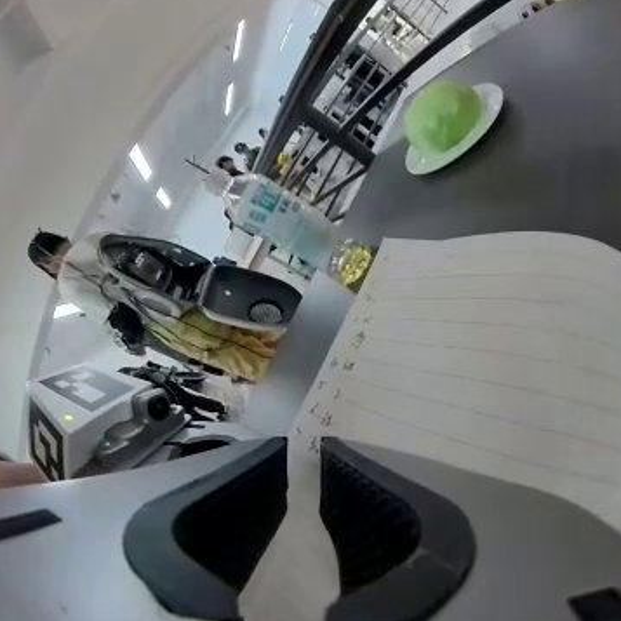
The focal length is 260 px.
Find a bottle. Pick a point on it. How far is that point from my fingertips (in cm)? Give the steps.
Where the fingertips would meet: at (287, 439), depth ~ 10.7 cm
Bottle: at (267, 211), depth ~ 27.2 cm
Ahead = object depth - fingertip depth = 27.2 - 10.7 = 16.5 cm
Right of the fingertips ~ -3.3 cm
Down from the fingertips ~ -16.6 cm
Distance = sqrt(ahead**2 + right**2 + down**2) = sqrt(16.5**2 + (-3.3)**2 + (-16.6)**2) = 23.6 cm
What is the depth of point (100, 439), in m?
0.130
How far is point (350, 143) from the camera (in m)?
0.783
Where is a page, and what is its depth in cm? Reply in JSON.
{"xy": [500, 357], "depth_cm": 13.6}
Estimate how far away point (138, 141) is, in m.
1.953
